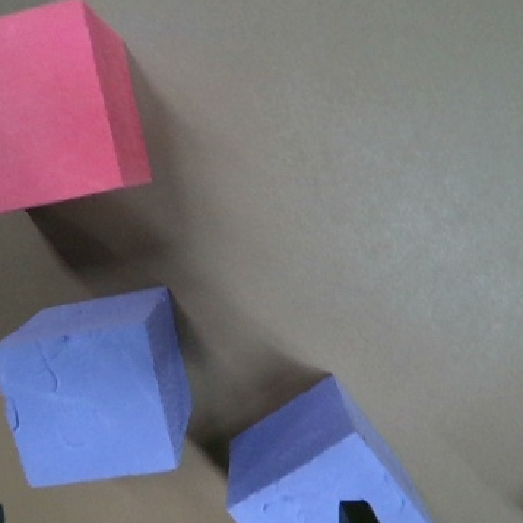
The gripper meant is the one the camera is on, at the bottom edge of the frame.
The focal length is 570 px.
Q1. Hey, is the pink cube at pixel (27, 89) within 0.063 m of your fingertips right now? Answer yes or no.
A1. no

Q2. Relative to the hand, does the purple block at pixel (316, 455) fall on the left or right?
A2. right

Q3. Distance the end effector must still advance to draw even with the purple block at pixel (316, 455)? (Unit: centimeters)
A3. 4.4 cm

